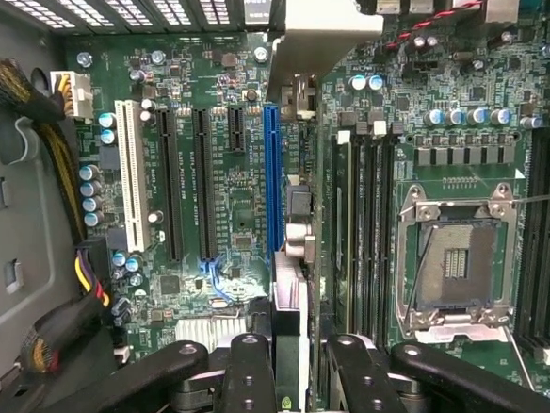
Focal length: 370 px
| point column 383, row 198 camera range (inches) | 9 |
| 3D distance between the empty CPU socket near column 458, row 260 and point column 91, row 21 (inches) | 10 |
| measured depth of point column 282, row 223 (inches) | 9 |
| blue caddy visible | No |
